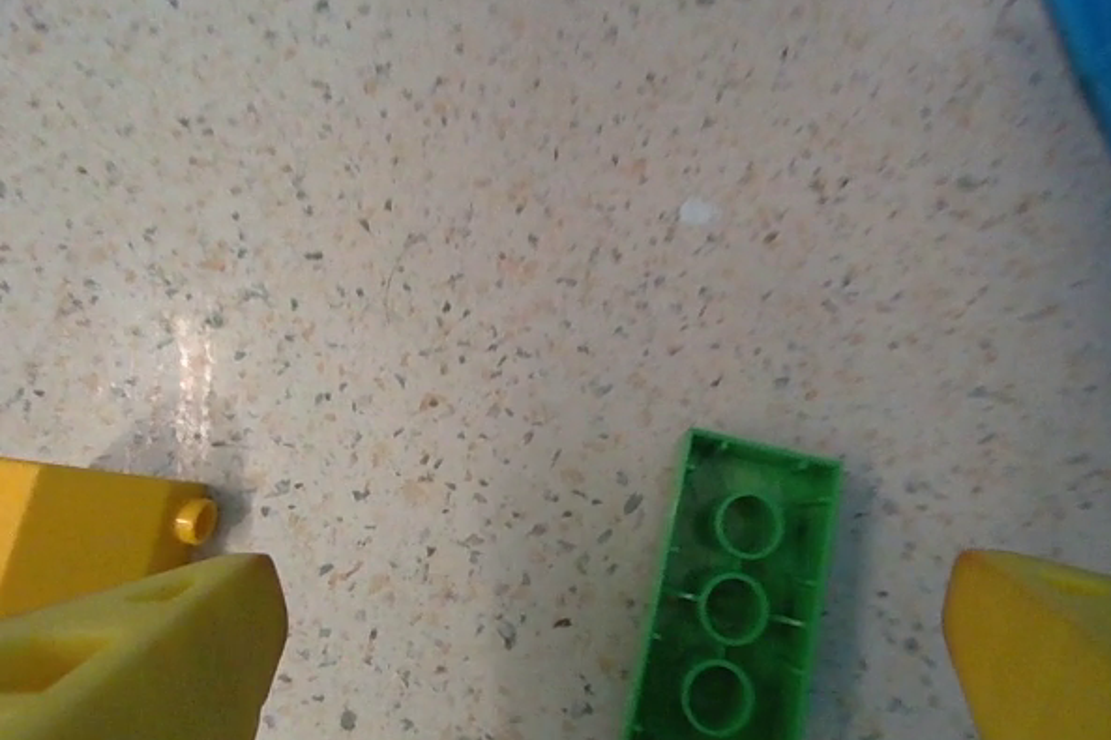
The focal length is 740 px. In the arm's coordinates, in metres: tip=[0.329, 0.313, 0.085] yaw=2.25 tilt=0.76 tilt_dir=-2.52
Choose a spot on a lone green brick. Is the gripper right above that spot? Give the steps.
Lone green brick: at (735, 602)
Going straight down, the gripper lands at: (593, 572)
Error right in the image ≈ 0.028 m
Error up in the image ≈ -0.006 m
Image right, in the arm's axes = (cos(yaw), sin(yaw)) = (cos(2.25), sin(2.25)) = (-0.628, 0.778)
Image up, in the arm's axes = (-sin(yaw), cos(yaw)) = (-0.778, -0.628)
Move = error right · image right + error up · image up = 0.028 · (-0.628, 0.778) + (-0.006) · (-0.778, -0.628) = (-0.013, 0.026) m
Target = tip + move = (0.329, 0.313) + (-0.013, 0.026) = (0.316, 0.339) m
Distance to move = √((-0.013)² + 0.026²) = 0.029 m
Lined up (within 0.02 m)? 0.029 ≥ 0.02, so no
